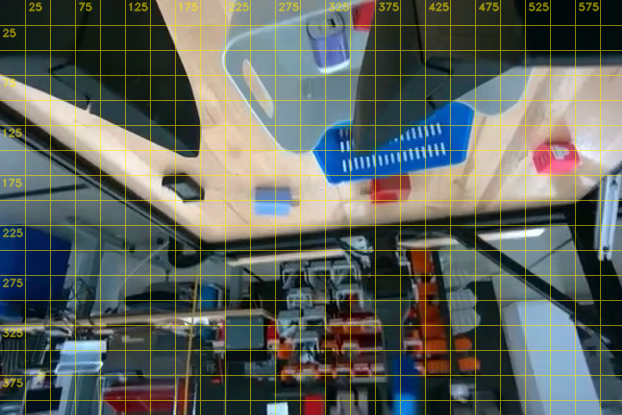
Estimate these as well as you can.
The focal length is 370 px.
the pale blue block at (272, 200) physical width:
6 cm
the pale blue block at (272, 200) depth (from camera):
55 cm
